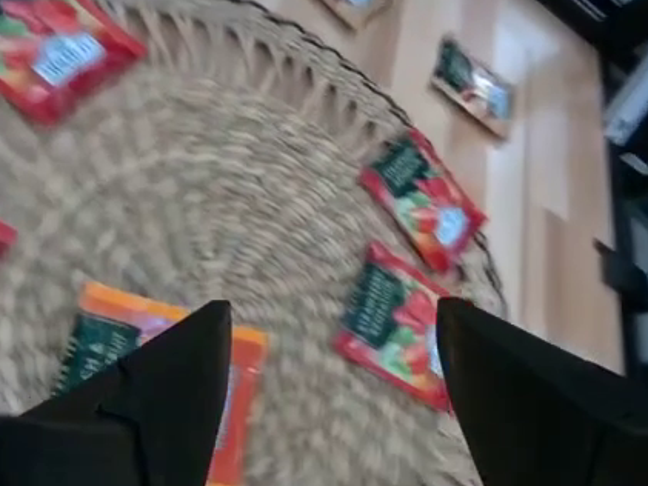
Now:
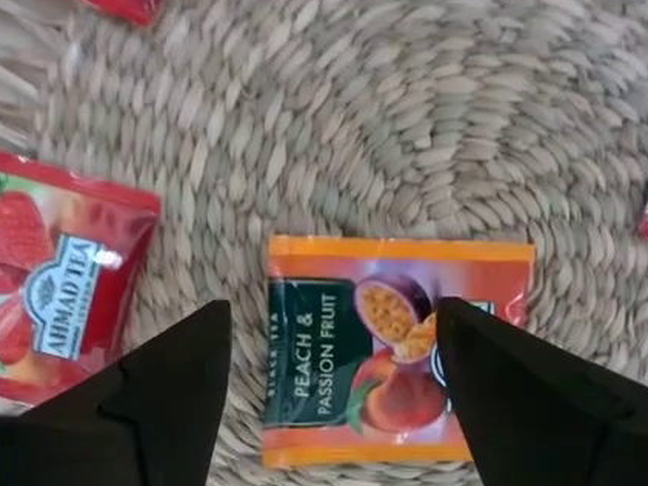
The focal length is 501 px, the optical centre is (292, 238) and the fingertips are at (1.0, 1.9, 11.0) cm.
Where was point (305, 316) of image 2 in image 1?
[98, 346]
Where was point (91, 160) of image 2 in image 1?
out of view
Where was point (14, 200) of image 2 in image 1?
out of view
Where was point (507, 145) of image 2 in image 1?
[260, 271]
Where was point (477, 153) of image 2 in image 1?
[241, 270]
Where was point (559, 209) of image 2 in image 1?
[287, 320]
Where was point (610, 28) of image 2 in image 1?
[326, 224]
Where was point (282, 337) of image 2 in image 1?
[76, 358]
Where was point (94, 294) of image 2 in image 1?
out of view
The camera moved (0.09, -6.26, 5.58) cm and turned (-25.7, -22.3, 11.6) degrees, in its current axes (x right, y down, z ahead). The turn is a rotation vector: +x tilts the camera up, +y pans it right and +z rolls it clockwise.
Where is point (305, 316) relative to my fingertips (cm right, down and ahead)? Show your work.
Same point in image 1: (98, 346)
Lens distortion: small
Corrected for the turn = (98, 346) rotated by (25.7, 22.3, -11.6) degrees = (305, 132)
Shift in y = 132 − 316 = -184 px
Pixels from centre = 132 − 238 = -106 px
Depth = (focal length × move down − pixels from centre × move ahead) ÷ shift = (501 × (-6.26) − (-106) × 5.58) ÷ (-184) = (-3136.26 − (-591.48)) ÷ (-184) = -2544.78 ÷ (-184) = 13.8 cm
Right of the camera = (x − centre x) × depth ÷ focal length = (305 − 292) × 13.8 ÷ 501 = 0.4 cm
Down from the camera = (y − centre y) × depth ÷ focal length = (316 − 238) × 13.8 ÷ 501 = 2.1 cm
From the fingertips = (right, down, depth) − fingertips = (0.4, 2.1, 13.8) − (1.0, 1.9, 11.0) = (-0.6, 0.2, 2.8) cm
Is that point where the fingertips would close? no
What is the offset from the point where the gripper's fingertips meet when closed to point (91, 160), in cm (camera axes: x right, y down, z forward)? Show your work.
Same point in image 1: out of view, so can't triangulate
Estimated depth ≈ 13.5 cm
Right of the camera = (x − centre x) × depth ÷ focal length = (91 − 292) × 13.5 ÷ 501 = -5.4 cm
Down from the camera = (y − centre y) × depth ÷ focal length = (160 − 238) × 13.5 ÷ 501 = -2.1 cm
From the fingertips = (right, down, depth) − fingertips = (-5.4, -2.1, 13.5) − (1.0, 1.9, 11.0) = (-6.4, -4.0, 2.5) cm
Is that point where the fingertips would close? no
